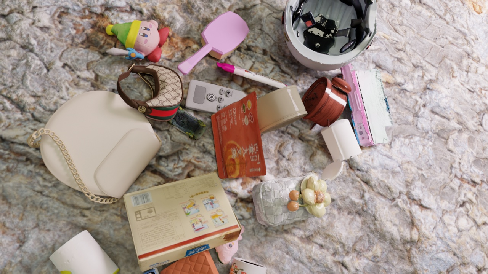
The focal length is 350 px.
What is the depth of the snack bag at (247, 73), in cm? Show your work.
Opposite edges: (216, 63), (285, 86)
Actual size: about 18.7 cm
Size in the image = sqrt((285 - 216)^2 + (86 - 63)^2) = 73 px
Distance = focal length * actual size / size in the image = 350 * 18.7 / 73 = 89.7 cm
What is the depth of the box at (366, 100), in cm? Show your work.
Opposite edges: (350, 64), (368, 146)
Actual size: about 23.3 cm
Size in the image = sqrt((368 - 350)^2 + (146 - 64)^2) = 84 px
Distance = focal length * actual size / size in the image = 350 * 23.3 / 84 = 97.1 cm
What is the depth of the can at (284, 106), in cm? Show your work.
Opposite edges: (257, 116), (301, 100)
Actual size: about 11.5 cm
Size in the image = sqrt((301 - 257)^2 + (116 - 100)^2) = 47 px
Distance = focal length * actual size / size in the image = 350 * 11.5 / 47 = 85.6 cm
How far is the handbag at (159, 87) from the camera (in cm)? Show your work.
Opposite edges: (117, 89), (182, 89)
Actual size: about 14.7 cm
Size in the image = 182 - 117 = 65 px
Distance = focal length * actual size / size in the image = 350 * 14.7 / 65 = 79.2 cm
